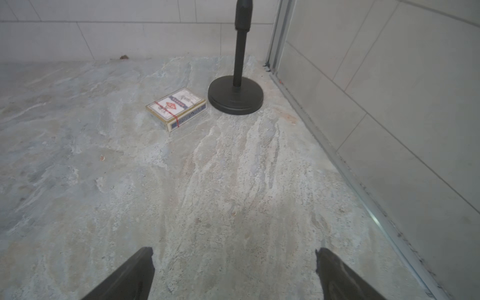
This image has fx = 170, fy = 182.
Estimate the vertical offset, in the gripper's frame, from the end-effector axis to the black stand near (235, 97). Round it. up by 4 centimeters
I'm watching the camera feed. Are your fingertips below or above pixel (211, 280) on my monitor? above
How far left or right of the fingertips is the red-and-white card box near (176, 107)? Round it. left by 10 centimeters
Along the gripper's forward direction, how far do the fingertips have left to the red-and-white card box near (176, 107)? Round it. 24 centimeters
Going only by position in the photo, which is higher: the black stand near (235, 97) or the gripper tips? the black stand near (235, 97)
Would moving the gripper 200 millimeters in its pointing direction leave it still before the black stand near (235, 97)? yep
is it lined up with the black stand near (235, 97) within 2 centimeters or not nope
